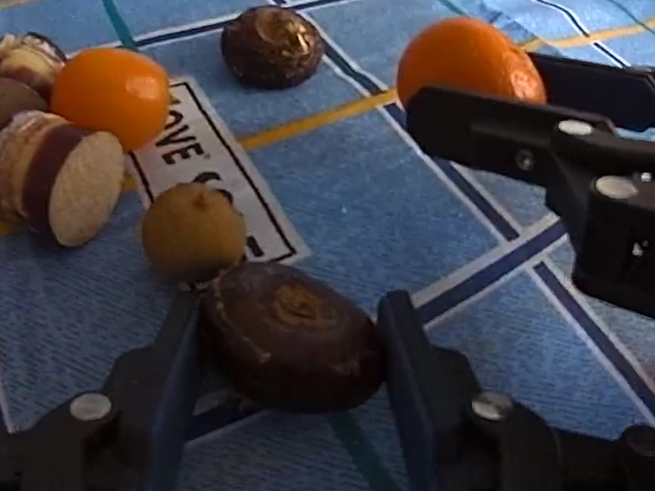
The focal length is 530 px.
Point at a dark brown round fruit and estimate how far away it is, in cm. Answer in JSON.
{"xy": [284, 336], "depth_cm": 10.1}
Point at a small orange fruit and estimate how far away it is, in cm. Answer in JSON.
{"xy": [116, 91], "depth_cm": 15.5}
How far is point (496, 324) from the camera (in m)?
0.13
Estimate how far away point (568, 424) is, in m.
0.11
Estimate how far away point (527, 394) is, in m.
0.12
